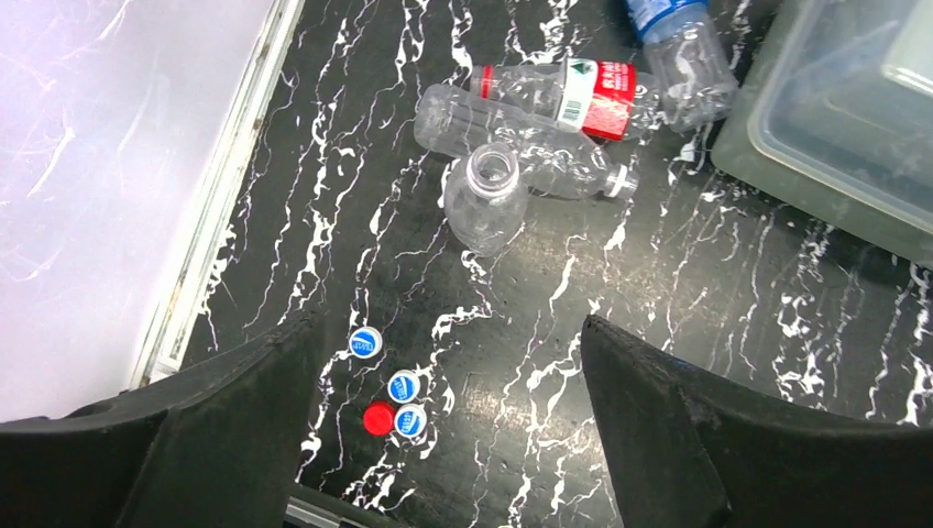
Prompt: If a printer prints this photo starting from its bottom edge, which of the plain bottle located at <464, 121> or the red cap located at <380, 411> gets printed first?
Response: The red cap.

Prompt: If the picture were mirrored top-to-bottom, would the plain bottle located at <464, 121> then sit nearer the top edge than the red cap located at <380, 411>?
Response: No.

Prompt: Would shifting the gripper to the right, as the camera sees it, shrink its sideways misalignment with the red cap located at <380, 411>?
Response: No.

